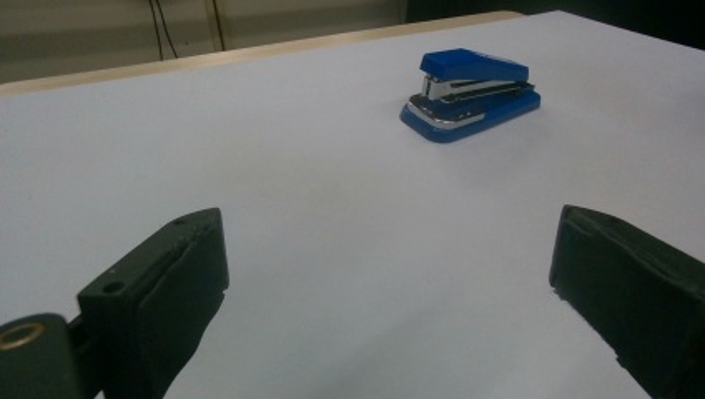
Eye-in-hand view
Next: depth of the point at (640, 177) minus depth of the point at (411, 221). Answer in centimetres. Digits only.
Answer: 4.4
How much more distant from the viewpoint is the point at (40, 195) than the point at (271, 321) (centimetres)? Digits only.
Answer: 5.7
Which of the point at (562, 201) or the point at (197, 276) is the shorter distance from the camera?
Answer: point at (197, 276)
What depth does the camera see the point at (655, 233) at (centimetres)? Digits only.
Answer: 22.0
The point at (655, 233) to the point at (40, 195), how far (centimetres)? Digits only.
Answer: 38.3
Tell me how far it is between the point at (197, 276) and the point at (640, 177). Answer in centimetres. Digits only.
Answer: 31.1
